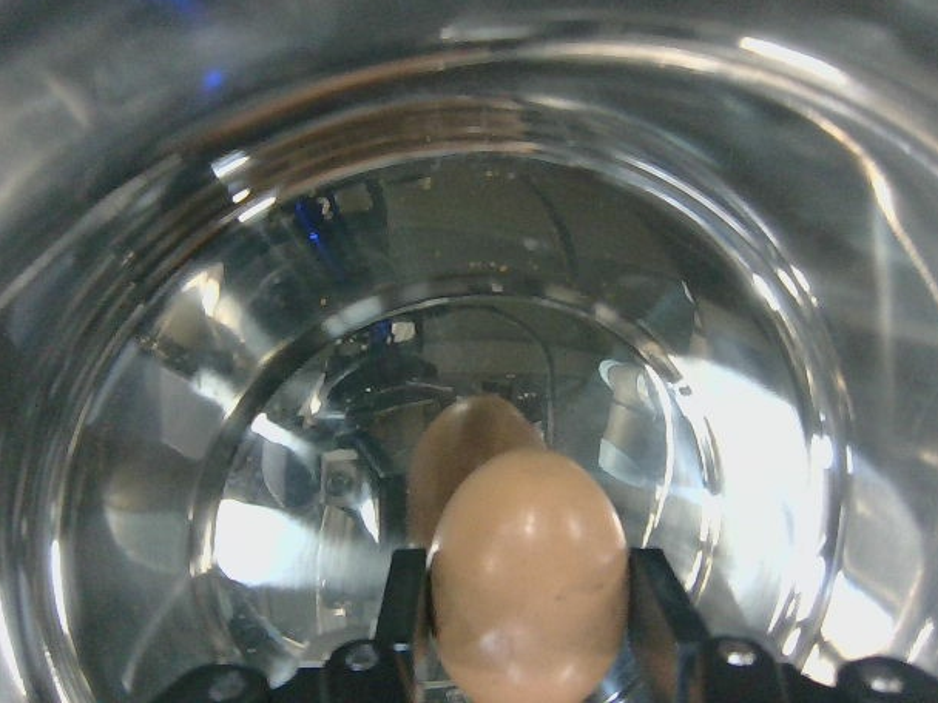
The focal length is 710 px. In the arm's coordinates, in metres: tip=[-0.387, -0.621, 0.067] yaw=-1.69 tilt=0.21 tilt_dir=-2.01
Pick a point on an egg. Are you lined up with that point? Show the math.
Egg: at (526, 552)
Spot straight below the gripper: (526, 591)
Gap right in the picture ≈ -0.007 m
Gap up in the picture ≈ 0.021 m
Picture right, in the arm's axes = (cos(yaw), sin(yaw)) = (cos(-1.69), sin(-1.69)) = (-0.119, -0.993)
Picture up, in the arm's axes = (-sin(yaw), cos(yaw)) = (0.993, -0.119)
Move = gap right × picture right + gap up × picture up = -0.007 × (-0.119, -0.993) + 0.021 × (0.993, -0.119) = (0.022, 0.004) m
New position = tip + move = (-0.387, -0.621) + (0.022, 0.004) = (-0.365, -0.617) m
Length of the move = √(0.022² + 0.004²) = 0.022 m
Lined up (within 0.02 m)? 0.022 ≥ 0.02, so no
